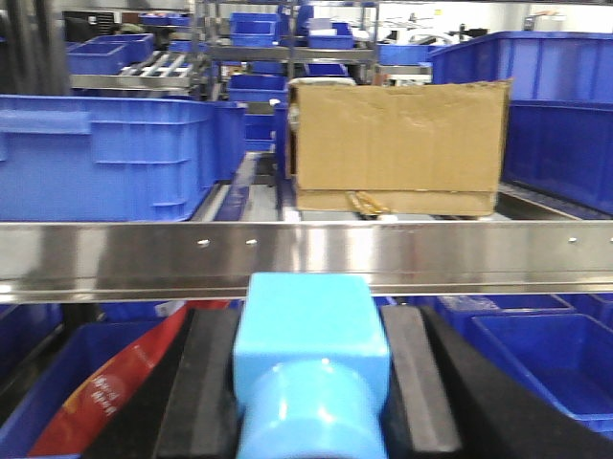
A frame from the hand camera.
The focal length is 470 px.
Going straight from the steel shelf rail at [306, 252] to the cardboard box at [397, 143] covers 23.2 centimetres.
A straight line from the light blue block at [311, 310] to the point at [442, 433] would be 3.4 centimetres long.
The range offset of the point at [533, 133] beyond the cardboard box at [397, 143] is 23.0 centimetres.
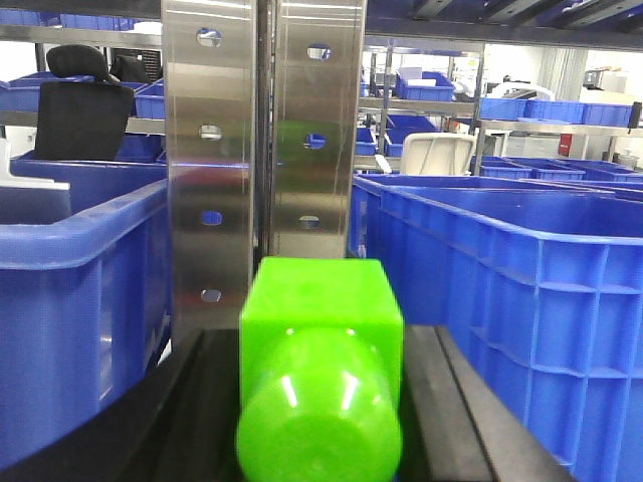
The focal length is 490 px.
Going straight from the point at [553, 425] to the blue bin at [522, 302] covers 7.4 centimetres.
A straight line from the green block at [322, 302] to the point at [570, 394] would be 25.9 centimetres long.
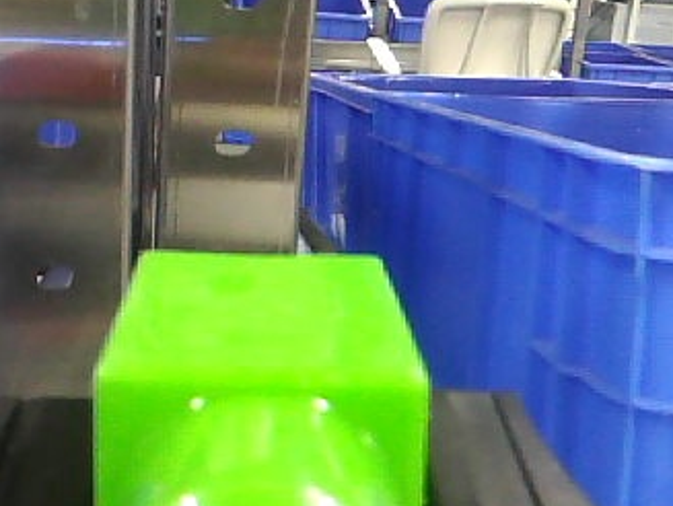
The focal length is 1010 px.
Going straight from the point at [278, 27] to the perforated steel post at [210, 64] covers 2.4 centimetres.
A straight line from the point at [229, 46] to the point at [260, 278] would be 20.9 centimetres long.
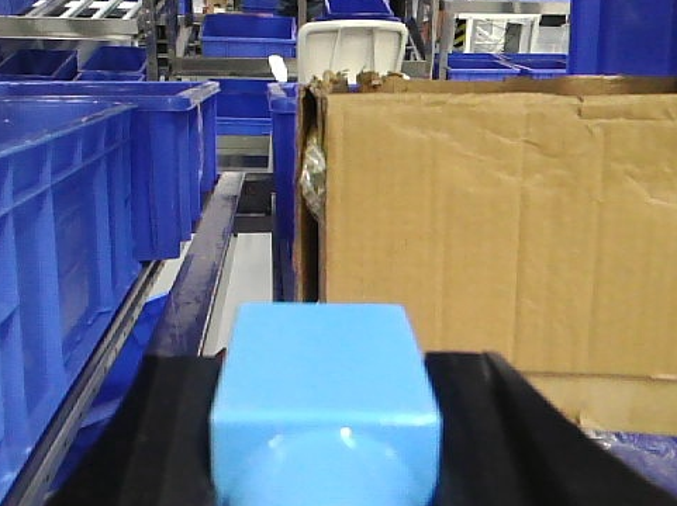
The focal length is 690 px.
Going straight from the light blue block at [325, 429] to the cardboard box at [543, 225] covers 32.4 centimetres.
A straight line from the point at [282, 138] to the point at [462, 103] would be 38.0 centimetres long.
